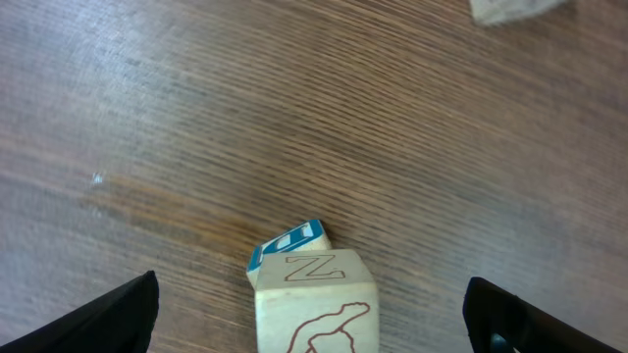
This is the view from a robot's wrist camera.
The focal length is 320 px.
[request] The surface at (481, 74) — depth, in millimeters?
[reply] 137 millimeters
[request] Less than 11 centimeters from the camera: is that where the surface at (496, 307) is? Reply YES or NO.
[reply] YES
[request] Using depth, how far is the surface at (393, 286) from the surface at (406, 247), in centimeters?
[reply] 1.8 centimeters
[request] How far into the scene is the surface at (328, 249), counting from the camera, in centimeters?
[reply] 11.0 centimeters
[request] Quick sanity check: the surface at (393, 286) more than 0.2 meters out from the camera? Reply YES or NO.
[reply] NO
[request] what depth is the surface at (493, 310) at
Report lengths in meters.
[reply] 0.080 meters
